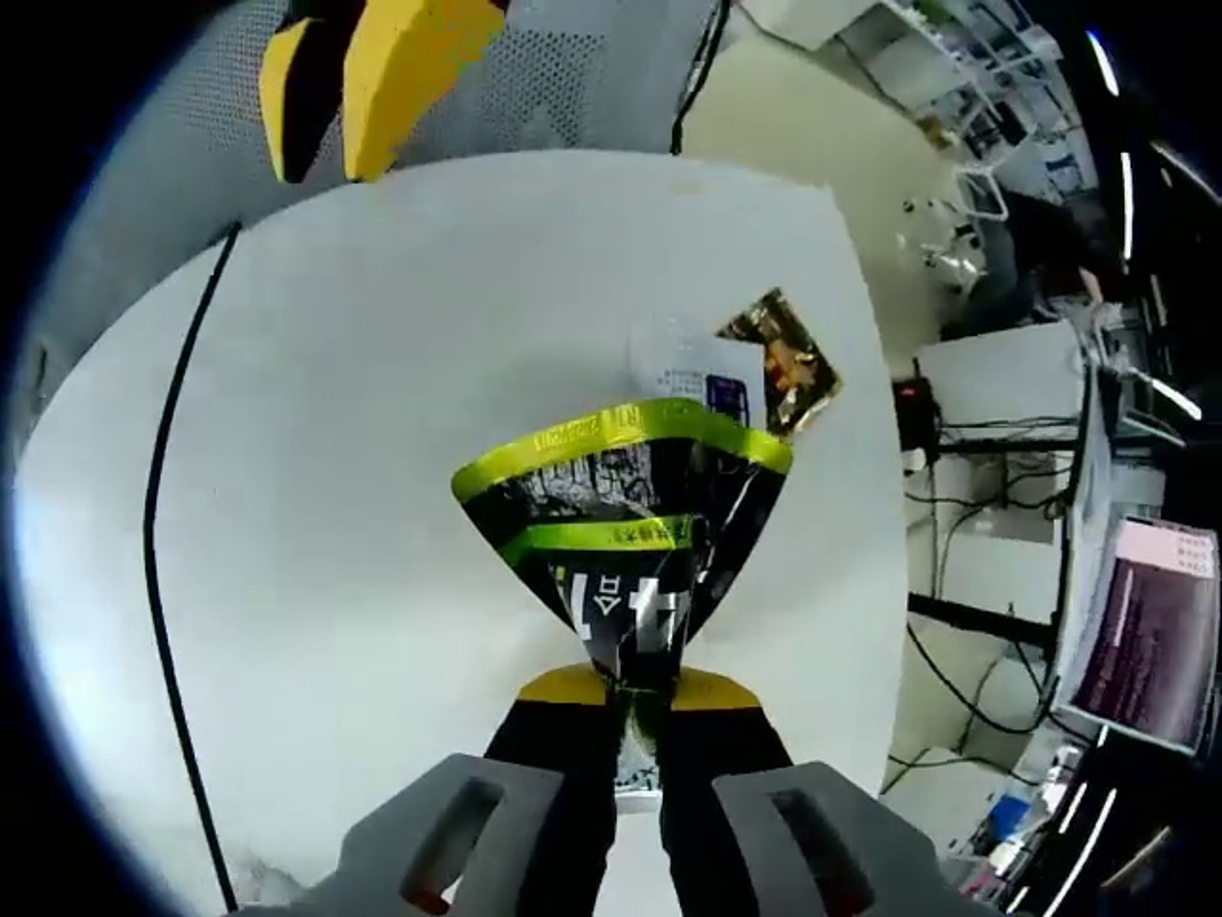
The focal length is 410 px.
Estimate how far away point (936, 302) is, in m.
1.418
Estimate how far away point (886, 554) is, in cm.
22.1
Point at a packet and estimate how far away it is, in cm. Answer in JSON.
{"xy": [625, 511], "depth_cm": 8.7}
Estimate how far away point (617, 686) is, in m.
0.085
